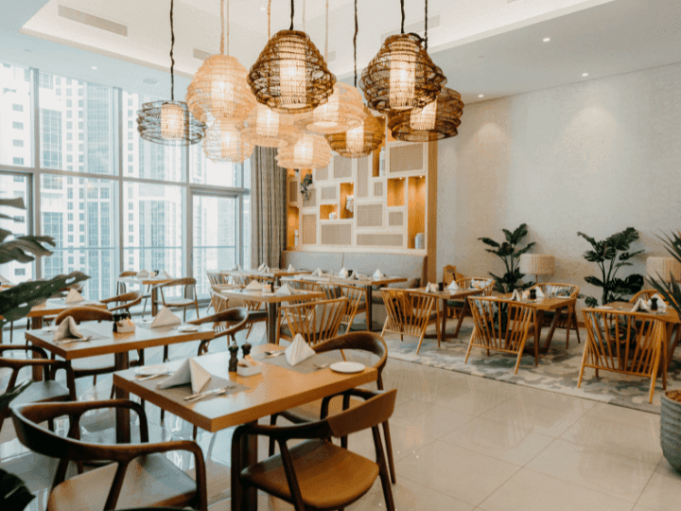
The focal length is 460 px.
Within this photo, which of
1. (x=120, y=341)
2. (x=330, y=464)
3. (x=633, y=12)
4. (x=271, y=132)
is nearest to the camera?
(x=330, y=464)

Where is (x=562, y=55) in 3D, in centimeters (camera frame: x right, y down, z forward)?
(302, -272, 622)

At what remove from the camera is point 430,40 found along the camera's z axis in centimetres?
626

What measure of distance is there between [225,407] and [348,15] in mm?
6771

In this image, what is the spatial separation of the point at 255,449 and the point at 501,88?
7235mm

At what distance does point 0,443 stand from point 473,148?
7.81 metres

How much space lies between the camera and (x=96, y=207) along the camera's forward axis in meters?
8.04

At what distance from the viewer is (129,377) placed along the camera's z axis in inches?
83.0

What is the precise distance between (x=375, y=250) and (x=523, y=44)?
14.2ft

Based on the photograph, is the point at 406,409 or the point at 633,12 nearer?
the point at 406,409

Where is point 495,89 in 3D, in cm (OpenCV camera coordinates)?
(258, -277, 762)

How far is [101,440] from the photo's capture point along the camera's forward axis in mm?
3094

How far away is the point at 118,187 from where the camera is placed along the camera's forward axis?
26.8 feet

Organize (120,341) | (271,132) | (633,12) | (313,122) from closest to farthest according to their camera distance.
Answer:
(120,341), (313,122), (271,132), (633,12)

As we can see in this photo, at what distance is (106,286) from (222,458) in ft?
21.0

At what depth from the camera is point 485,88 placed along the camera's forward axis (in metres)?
7.57

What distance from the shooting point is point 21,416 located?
150 centimetres

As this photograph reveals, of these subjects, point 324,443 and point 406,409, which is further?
point 406,409

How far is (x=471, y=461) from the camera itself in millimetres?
2881

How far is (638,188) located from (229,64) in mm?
6284

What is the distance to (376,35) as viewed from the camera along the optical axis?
6773 millimetres

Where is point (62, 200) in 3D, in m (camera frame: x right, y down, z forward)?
(-4.62, -0.92, 7.61)

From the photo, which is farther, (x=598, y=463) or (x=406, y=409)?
(x=406, y=409)
